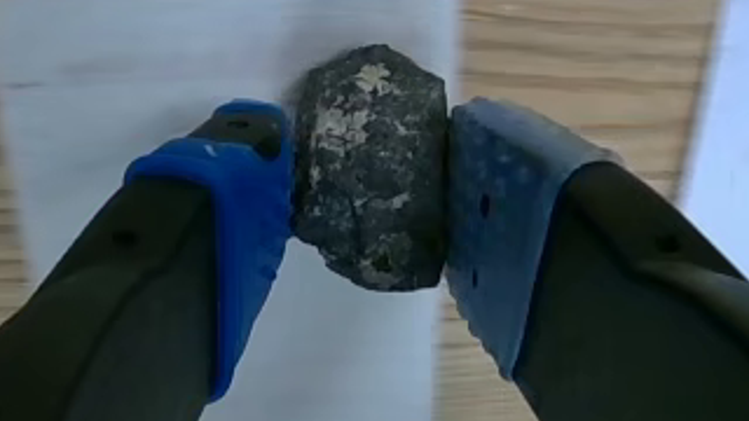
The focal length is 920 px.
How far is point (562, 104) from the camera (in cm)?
14.1
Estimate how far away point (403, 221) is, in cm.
12.9
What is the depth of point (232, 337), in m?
0.120
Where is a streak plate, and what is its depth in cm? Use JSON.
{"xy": [146, 73], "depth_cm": 11.7}
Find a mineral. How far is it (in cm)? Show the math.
Position in the image: (373, 164)
Opposite edges: (370, 45), (370, 288)
Size in the image = 288 - 45 = 243 px
Real size: about 3.5 cm
Depth = focal length * real size / size in the image = 920 * 3.5 / 243 = 13.3 cm
